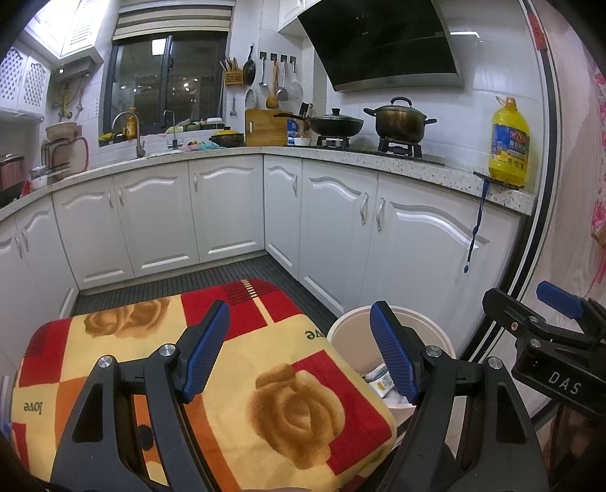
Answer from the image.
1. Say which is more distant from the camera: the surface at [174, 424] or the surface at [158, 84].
the surface at [158, 84]
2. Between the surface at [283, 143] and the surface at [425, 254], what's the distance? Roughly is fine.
136 cm
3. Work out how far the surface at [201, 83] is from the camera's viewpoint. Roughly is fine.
152 cm
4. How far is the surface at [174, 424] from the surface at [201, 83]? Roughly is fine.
223 cm
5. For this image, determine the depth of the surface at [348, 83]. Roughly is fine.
119 cm
